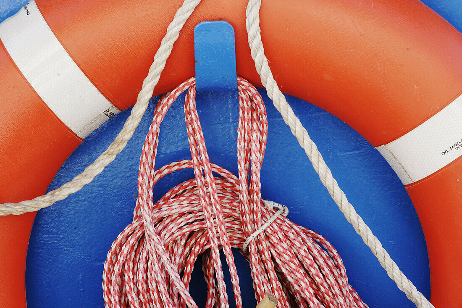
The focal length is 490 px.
The width of the blue plastic bracket is 1.5 inches.
From the viewpoint of this photo, the blue plastic bracket is 18.8 inches away.
